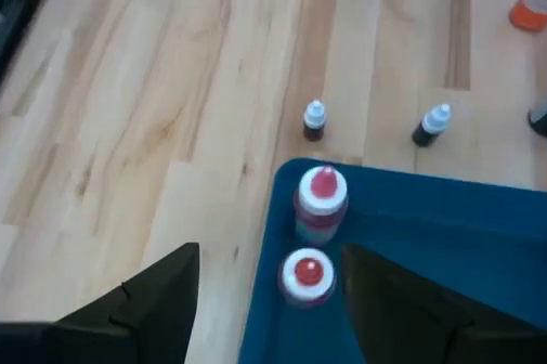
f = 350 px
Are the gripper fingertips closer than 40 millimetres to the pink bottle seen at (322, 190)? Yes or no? no
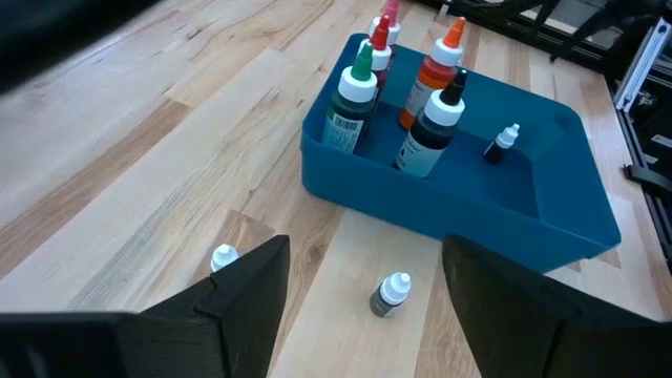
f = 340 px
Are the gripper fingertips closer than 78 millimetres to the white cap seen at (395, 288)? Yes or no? no
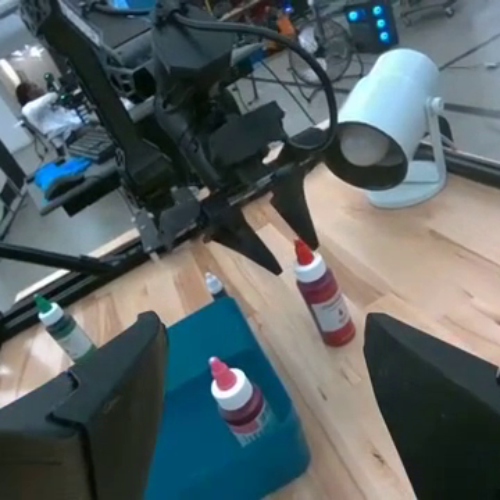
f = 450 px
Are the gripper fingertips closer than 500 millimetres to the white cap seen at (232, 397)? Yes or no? yes
